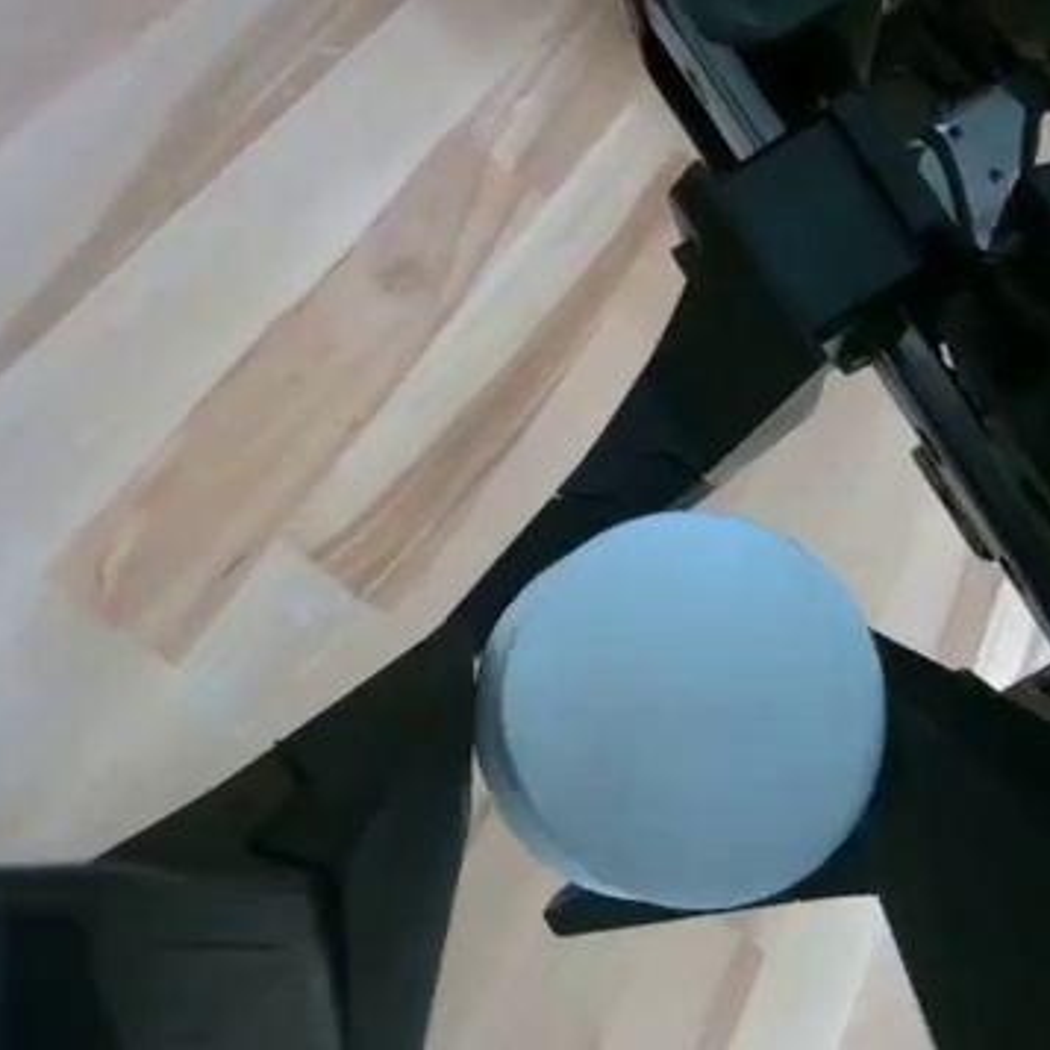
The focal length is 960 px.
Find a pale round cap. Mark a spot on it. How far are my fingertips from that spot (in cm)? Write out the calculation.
Where the fingertips would meet: pixel (676, 676), depth ≈ 10.9 cm
Pale round cap: pixel (677, 707), depth ≈ 8.8 cm
Ahead = object depth − fingertip depth = 8.8 − 10.9 = -2.1 cm
Right of the fingertips ≈ -0.2 cm
Down from the fingertips ≈ -0.1 cm
Distance = √(ahead² + right² + down²) = √((-2.1)² + (-0.2)² + (-0.1)²) = 2.1 cm
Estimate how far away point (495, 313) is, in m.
0.342
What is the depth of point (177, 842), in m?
0.060
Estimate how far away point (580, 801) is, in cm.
8.5
